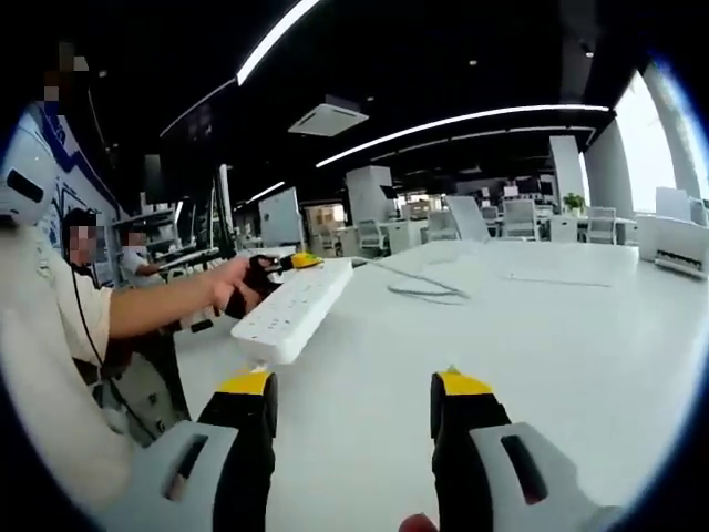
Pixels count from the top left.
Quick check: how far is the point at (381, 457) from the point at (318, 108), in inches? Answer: 130.3 inches
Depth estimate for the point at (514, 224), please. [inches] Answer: 94.4 inches
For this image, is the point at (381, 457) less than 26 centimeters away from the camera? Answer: yes
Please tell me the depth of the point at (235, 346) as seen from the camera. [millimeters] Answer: 316 millimeters
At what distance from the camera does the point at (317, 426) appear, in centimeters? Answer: 16.3 centimeters
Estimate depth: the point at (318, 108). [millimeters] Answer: 2505 millimeters
